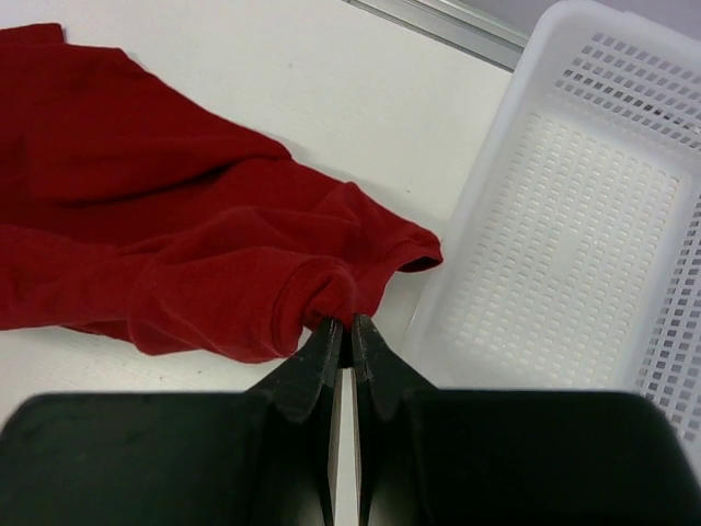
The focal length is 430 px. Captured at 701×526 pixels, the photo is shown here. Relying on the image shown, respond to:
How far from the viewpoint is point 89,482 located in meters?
0.030

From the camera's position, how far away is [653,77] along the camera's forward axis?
39.1 cm

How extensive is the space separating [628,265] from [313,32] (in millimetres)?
404

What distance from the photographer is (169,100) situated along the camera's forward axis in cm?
42.5

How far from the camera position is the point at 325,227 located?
1.195 ft

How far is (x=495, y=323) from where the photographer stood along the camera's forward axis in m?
0.416

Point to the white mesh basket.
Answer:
[581,241]

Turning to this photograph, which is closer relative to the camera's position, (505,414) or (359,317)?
(505,414)

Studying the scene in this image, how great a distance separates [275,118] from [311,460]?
427mm

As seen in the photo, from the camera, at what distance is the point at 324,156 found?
434 millimetres

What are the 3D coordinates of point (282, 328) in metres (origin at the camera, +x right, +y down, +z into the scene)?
(-0.023, 0.024, 0.155)

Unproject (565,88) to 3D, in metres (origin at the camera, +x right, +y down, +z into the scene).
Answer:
(0.220, -0.174, 0.429)

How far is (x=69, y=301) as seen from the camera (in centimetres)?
32.7

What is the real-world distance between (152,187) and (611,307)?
457 mm

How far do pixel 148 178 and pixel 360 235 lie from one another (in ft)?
0.660

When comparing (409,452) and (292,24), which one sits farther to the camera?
(292,24)

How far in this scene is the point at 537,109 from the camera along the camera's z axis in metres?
0.451

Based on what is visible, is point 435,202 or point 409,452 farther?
point 435,202
